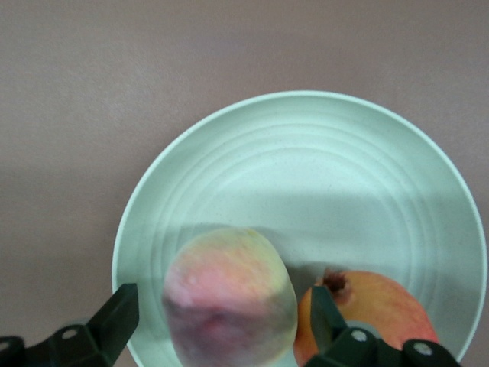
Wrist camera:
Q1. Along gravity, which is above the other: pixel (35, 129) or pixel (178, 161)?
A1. It's pixel (178, 161).

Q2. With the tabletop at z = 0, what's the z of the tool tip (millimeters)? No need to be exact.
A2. The tips are 42 mm up.

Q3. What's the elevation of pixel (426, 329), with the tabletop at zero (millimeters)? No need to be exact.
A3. It's 61 mm up.

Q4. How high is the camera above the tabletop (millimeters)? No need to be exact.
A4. The camera is at 198 mm.

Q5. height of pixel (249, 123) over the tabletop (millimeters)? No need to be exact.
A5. It's 18 mm up.

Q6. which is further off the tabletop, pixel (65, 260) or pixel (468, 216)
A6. It's pixel (468, 216).

